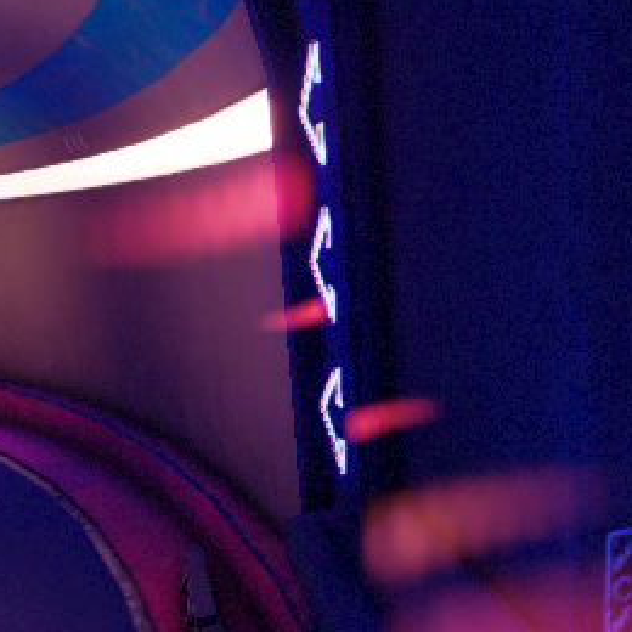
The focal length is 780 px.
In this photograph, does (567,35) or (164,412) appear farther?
(164,412)

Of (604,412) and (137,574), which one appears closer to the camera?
(604,412)

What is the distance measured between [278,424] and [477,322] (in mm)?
8543

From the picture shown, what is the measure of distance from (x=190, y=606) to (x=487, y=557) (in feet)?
30.6

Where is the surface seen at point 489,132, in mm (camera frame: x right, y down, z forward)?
(876, -910, 3939)

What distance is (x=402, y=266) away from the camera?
539 cm

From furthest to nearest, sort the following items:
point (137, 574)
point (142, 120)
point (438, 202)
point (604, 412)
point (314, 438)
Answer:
1. point (142, 120)
2. point (137, 574)
3. point (314, 438)
4. point (438, 202)
5. point (604, 412)

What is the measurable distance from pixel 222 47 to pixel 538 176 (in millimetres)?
8255

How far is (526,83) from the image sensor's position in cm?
355

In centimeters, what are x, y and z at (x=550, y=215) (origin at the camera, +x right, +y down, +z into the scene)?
(104, -44, 344)

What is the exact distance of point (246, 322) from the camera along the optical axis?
13.5 metres

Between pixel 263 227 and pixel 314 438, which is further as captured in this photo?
pixel 263 227

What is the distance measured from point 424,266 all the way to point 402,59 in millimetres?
1314

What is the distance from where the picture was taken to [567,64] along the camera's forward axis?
3.22 metres

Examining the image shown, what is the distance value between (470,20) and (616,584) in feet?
9.43

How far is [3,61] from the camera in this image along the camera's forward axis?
60.7 ft

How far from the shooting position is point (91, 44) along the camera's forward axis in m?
15.3

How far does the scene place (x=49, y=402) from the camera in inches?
978

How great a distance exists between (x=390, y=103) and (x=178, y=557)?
12457mm

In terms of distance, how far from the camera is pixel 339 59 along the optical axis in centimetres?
554

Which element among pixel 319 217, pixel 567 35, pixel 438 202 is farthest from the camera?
pixel 319 217

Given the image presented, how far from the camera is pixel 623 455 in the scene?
348 cm

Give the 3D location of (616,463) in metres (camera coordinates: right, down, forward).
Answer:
(1.37, 0.68, 3.47)
